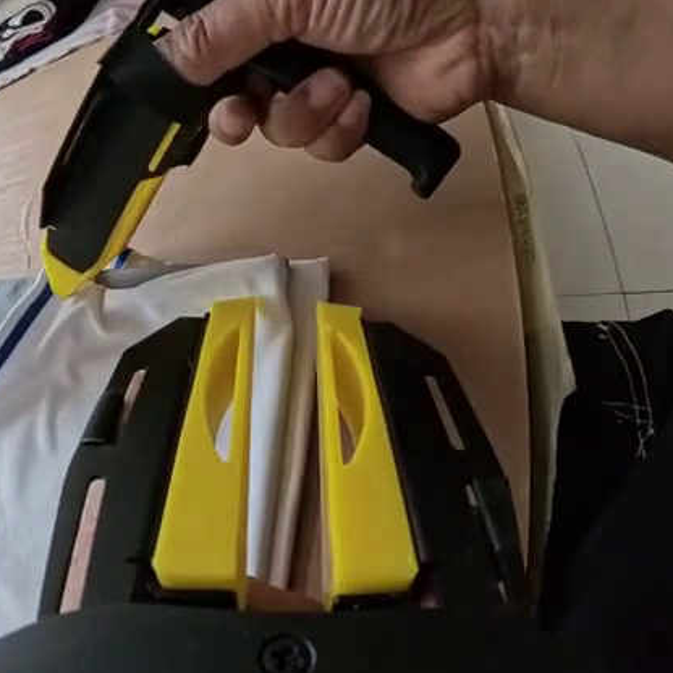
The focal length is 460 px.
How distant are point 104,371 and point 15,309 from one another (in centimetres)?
8.9

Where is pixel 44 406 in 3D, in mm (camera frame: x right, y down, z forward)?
(-195, 51, 264)

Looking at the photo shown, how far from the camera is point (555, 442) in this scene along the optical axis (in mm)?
218

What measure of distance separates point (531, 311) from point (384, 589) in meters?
0.211

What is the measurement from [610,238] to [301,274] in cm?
107.0

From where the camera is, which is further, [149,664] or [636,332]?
[636,332]

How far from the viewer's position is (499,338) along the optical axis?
240mm

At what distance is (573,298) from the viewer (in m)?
1.001

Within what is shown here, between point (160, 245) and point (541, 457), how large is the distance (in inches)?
11.30

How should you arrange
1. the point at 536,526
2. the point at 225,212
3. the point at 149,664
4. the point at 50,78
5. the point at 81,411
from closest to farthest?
the point at 149,664 < the point at 536,526 < the point at 81,411 < the point at 225,212 < the point at 50,78

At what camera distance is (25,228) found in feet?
1.237

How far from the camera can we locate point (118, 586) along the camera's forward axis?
58 millimetres

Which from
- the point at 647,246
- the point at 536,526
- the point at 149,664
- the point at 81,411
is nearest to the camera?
the point at 149,664

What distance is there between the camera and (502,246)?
262mm

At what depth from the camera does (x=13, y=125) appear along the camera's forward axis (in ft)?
1.646

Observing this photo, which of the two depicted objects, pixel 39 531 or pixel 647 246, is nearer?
pixel 39 531

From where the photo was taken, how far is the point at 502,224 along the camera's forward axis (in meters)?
0.267

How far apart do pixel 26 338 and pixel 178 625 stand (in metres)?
0.296

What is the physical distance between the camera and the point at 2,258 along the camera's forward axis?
0.368 metres

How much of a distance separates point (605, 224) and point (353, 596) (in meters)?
1.247

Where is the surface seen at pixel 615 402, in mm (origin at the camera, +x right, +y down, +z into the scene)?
(164, 39, 241)

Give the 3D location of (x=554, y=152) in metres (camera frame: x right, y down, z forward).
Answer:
(0.635, -0.507, 1.168)

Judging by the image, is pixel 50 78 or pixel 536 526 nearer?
pixel 536 526
